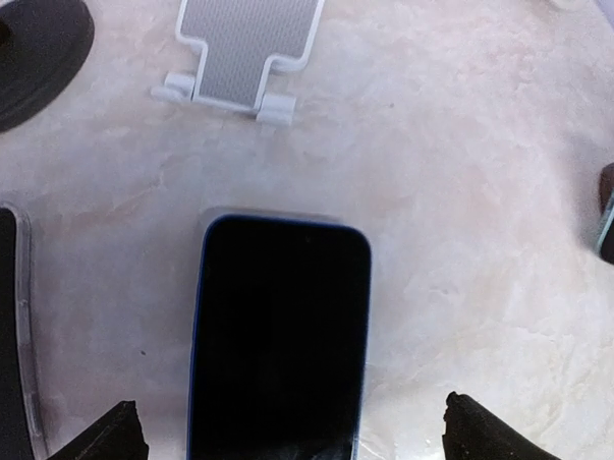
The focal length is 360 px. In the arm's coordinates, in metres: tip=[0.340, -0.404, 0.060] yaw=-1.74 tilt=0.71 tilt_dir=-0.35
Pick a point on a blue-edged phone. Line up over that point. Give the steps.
Blue-edged phone: at (279, 356)
Spot straight below the gripper: (277, 397)
Error right in the picture ≈ 0.001 m
Error up in the picture ≈ 0.017 m
Picture right, in the arm's axes = (cos(yaw), sin(yaw)) = (cos(-1.74), sin(-1.74)) = (-0.168, -0.986)
Picture up, in the arm's axes = (-sin(yaw), cos(yaw)) = (0.986, -0.168)
Move = error right × picture right + error up × picture up = 0.001 × (-0.168, -0.986) + 0.017 × (0.986, -0.168) = (0.017, -0.004) m
Goal = tip + move = (0.340, -0.404) + (0.017, -0.004) = (0.357, -0.408) m
Distance to move = √(0.017² + (-0.004)²) = 0.017 m
Lined up before the move (within 0.02 m)? 0.017 < 0.02, so yes
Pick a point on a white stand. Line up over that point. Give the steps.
White stand: at (248, 52)
Spot straight below the gripper: (277, 397)
Error right in the picture ≈ -0.013 m
Error up in the picture ≈ 0.150 m
Picture right, in the arm's axes = (cos(yaw), sin(yaw)) = (cos(-1.74), sin(-1.74)) = (-0.168, -0.986)
Picture up, in the arm's axes = (-sin(yaw), cos(yaw)) = (0.986, -0.168)
Move = error right × picture right + error up × picture up = -0.013 × (-0.168, -0.986) + 0.150 × (0.986, -0.168) = (0.150, -0.012) m
Goal = tip + move = (0.340, -0.404) + (0.150, -0.012) = (0.490, -0.416) m
Distance to move = √(0.150² + (-0.012)²) = 0.150 m
Lined up before the move (within 0.02 m)? 0.150 ≥ 0.02, so no
